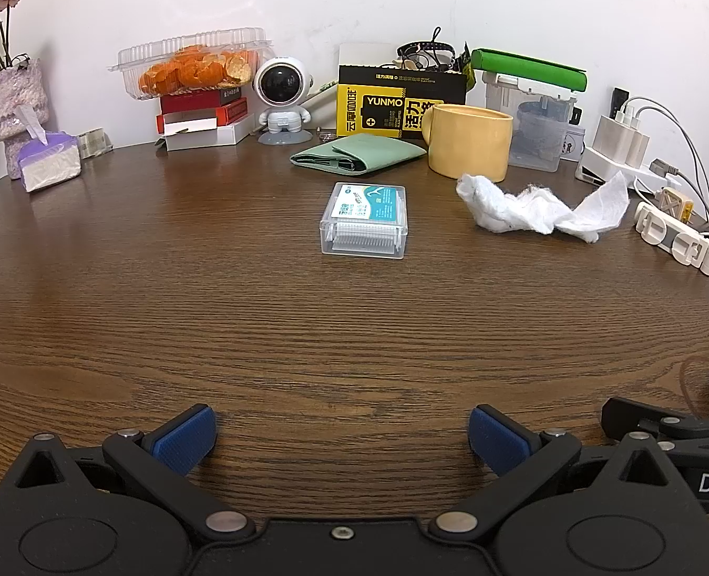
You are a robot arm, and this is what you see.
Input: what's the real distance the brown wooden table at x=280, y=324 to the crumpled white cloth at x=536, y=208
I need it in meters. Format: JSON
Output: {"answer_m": 0.224}
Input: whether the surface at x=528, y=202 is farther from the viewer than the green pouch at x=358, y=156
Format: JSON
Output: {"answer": false}
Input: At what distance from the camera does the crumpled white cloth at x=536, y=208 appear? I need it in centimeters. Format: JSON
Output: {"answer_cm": 29.1}
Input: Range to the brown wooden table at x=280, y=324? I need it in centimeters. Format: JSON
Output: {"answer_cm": 20.1}
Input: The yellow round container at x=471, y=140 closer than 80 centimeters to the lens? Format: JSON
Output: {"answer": true}
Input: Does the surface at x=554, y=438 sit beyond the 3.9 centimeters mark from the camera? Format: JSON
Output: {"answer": true}
